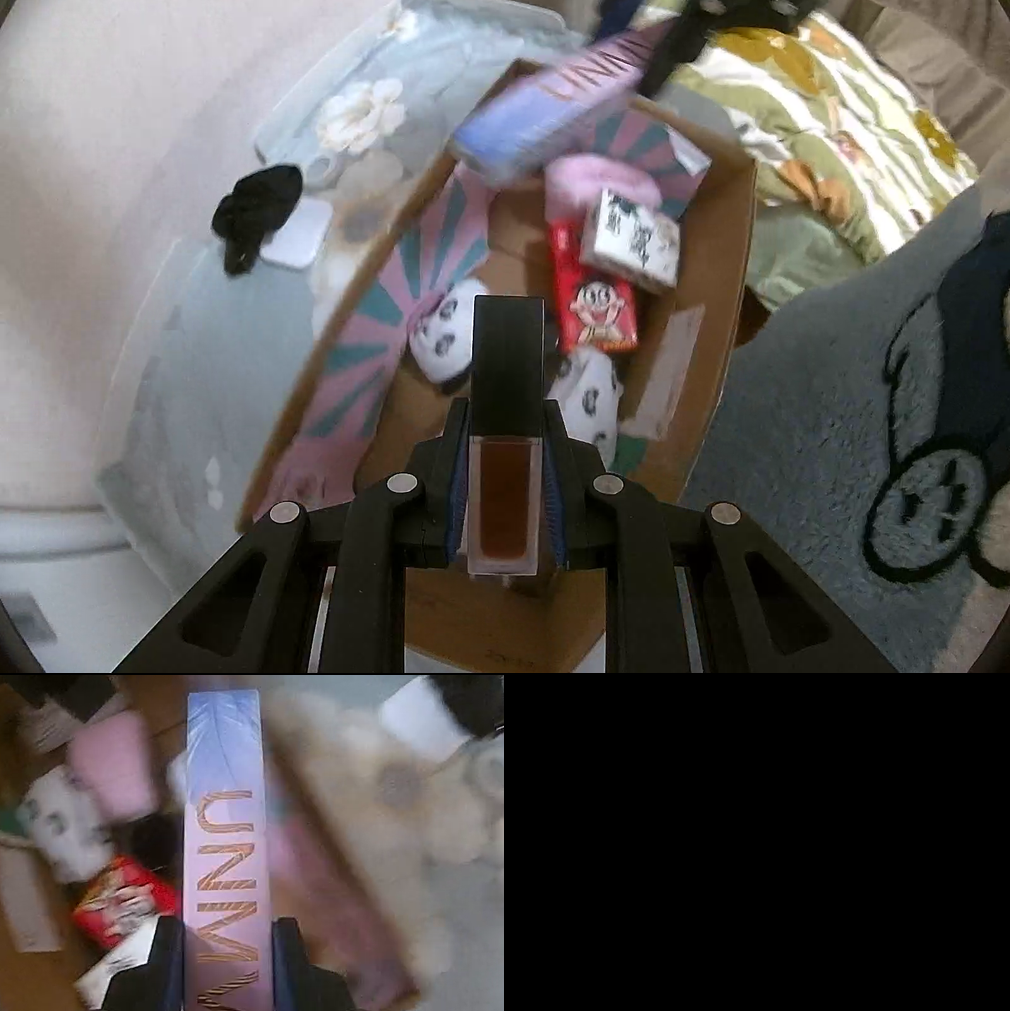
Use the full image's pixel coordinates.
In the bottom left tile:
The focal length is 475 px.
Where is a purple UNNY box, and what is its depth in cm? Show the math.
Position in the image: (224, 888)
Edges: (183, 920), (271, 918)
Apparent span = √((271 − 183)² + (920 − 918)²) = 88 px
Actual span ≈ 2.2 cm
Depth = focal length × actual span ÷ apparent span = 475 × 2.2 ÷ 88 = 11.9 cm
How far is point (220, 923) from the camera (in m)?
0.115
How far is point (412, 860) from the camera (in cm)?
28.6
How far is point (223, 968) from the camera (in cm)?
11.0
